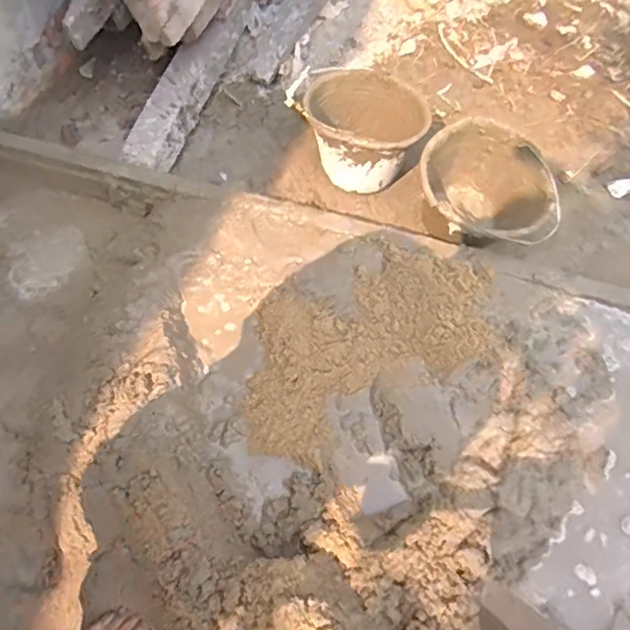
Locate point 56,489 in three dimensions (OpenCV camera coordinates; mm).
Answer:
(-470, 317, 1007)

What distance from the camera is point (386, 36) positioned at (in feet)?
5.63

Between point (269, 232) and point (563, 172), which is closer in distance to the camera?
point (269, 232)

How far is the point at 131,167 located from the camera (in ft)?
4.42

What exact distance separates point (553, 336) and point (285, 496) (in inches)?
24.80

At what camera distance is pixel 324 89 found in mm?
1410

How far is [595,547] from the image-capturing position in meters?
0.98

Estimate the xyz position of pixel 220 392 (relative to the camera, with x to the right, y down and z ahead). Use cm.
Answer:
(-18.4, 15.0, 107.5)

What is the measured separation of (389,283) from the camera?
1172 mm

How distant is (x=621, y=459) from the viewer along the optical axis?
1.04 metres

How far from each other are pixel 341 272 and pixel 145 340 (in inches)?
16.84

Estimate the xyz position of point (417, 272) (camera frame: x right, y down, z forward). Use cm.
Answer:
(21.7, -9.1, 117.1)

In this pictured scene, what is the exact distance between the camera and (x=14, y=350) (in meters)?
1.25

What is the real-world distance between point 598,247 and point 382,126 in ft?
2.09

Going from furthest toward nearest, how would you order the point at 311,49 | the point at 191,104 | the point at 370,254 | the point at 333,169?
the point at 311,49
the point at 191,104
the point at 333,169
the point at 370,254

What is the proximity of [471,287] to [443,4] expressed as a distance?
1144mm

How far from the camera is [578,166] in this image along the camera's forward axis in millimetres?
1528

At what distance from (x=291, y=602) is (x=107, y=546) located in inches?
14.03

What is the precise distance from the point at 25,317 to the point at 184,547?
730 mm

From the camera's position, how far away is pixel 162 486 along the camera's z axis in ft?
3.04

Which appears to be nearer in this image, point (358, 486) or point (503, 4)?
point (358, 486)

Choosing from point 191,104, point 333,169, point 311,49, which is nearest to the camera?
point 333,169

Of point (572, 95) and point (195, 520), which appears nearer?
point (195, 520)
